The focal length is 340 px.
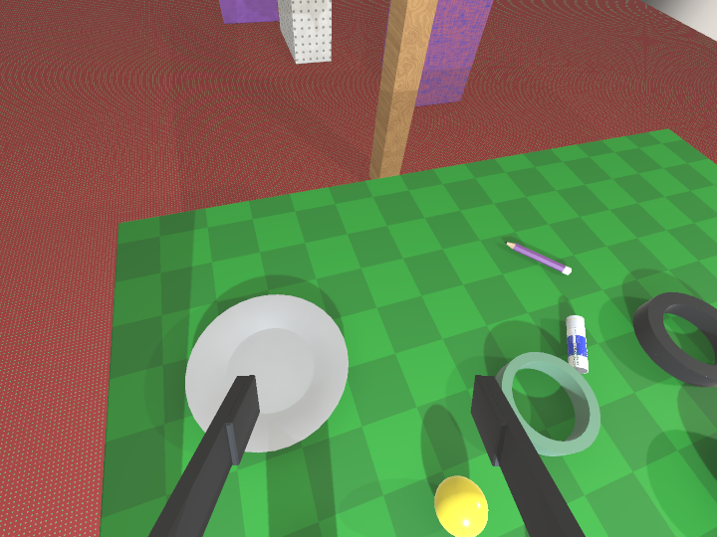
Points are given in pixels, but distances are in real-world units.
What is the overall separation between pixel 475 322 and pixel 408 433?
15.1cm

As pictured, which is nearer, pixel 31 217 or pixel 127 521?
pixel 127 521

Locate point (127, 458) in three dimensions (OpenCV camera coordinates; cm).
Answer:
(-20.5, 16.9, 30.3)

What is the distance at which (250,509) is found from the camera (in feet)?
0.950

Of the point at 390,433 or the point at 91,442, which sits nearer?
the point at 390,433

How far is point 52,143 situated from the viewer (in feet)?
5.961

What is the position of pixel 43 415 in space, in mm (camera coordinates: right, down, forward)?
(-1016, 473, 1100)

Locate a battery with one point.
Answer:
(577,343)

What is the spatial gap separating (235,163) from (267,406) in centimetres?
175.5

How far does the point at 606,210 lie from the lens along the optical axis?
0.534 meters

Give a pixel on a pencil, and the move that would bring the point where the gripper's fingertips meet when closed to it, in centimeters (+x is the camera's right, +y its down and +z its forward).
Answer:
(540, 258), offset (24.2, -5.8, 33.9)

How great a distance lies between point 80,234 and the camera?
4.937ft

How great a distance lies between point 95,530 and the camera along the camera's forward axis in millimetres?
951

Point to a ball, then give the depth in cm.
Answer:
(461,506), 26.7 cm

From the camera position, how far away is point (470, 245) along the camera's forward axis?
18.61 inches

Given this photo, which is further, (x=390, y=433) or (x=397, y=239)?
(x=397, y=239)

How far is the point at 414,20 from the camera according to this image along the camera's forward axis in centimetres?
116.0

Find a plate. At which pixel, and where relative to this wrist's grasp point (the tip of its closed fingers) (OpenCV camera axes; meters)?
[280, 362], offset (-0.084, 0.055, 0.239)

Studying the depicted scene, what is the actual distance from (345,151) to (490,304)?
5.633 feet

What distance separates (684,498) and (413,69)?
1.389 meters

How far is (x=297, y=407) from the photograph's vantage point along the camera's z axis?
33.2 cm
